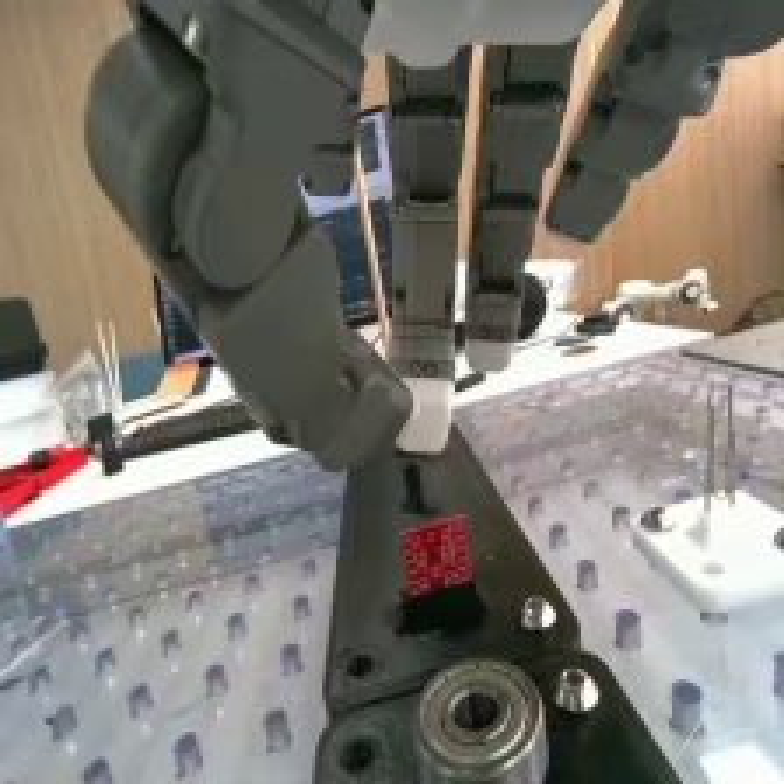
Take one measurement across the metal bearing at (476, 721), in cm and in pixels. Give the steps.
Physical size ≈ 2.2 cm
Opposite edges: (418, 721), (544, 721)
Apparent size = 544 - 418 = 126 px
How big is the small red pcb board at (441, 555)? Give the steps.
Physical size ≈ 2.0 cm
Opposite edges: (402, 561), (468, 552)
Apparent size = √((468 - 402)² + (561 - 552)²) = 67 px
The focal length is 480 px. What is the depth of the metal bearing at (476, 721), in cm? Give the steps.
Depth = focal length × physical size / apparent size = 480 × 2.2 / 126 = 8.4 cm
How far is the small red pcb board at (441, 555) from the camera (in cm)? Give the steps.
Depth = focal length × physical size / apparent size = 480 × 2.0 / 67 = 14.3 cm
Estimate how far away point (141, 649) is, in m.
0.178
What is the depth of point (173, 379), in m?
1.001
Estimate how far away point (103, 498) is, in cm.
64.8
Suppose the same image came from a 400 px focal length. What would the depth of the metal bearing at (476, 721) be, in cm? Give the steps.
Depth = focal length × physical size / apparent size = 400 × 2.2 / 126 = 7.0 cm
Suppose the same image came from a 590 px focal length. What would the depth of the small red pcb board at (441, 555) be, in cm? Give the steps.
Depth = focal length × physical size / apparent size = 590 × 2.0 / 67 = 17.6 cm
